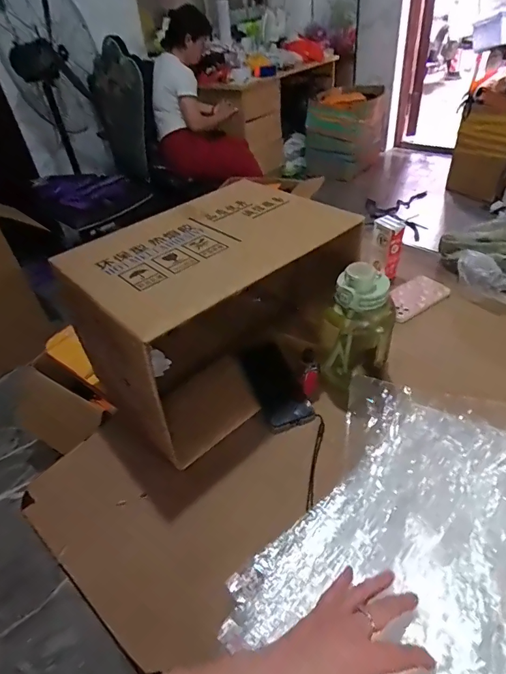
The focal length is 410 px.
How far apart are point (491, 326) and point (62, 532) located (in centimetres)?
79.9

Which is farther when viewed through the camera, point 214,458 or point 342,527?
point 214,458

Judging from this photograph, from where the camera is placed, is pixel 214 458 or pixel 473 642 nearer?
pixel 473 642

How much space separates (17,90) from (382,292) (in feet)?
6.980

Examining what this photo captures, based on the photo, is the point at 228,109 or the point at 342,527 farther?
the point at 228,109

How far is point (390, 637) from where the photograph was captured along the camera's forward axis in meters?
0.369

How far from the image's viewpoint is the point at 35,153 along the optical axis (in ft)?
7.225

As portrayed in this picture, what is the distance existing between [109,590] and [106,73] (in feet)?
7.758

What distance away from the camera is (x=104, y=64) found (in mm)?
2083

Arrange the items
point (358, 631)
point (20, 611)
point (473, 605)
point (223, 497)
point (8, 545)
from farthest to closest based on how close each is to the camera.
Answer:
point (8, 545)
point (20, 611)
point (223, 497)
point (473, 605)
point (358, 631)

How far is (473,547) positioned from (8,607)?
123.7 cm

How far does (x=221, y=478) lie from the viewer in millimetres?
662

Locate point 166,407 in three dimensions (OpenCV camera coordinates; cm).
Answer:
(-13.7, 11.2, 65.0)

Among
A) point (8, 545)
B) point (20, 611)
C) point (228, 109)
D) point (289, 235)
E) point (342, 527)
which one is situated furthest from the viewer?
point (228, 109)

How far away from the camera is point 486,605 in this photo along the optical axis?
1.362ft

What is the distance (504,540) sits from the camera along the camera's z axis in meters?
0.460

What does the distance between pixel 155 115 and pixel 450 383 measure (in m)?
2.285

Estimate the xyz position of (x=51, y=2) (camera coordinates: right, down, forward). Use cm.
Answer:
(-101.3, -168.3, 206.8)

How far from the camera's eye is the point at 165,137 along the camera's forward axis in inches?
94.61

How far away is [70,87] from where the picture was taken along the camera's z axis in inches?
86.72

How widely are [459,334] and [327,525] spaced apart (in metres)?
0.464

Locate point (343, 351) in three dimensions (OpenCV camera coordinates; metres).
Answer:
(0.146, 0.023, 0.658)

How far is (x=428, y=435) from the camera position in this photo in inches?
21.43
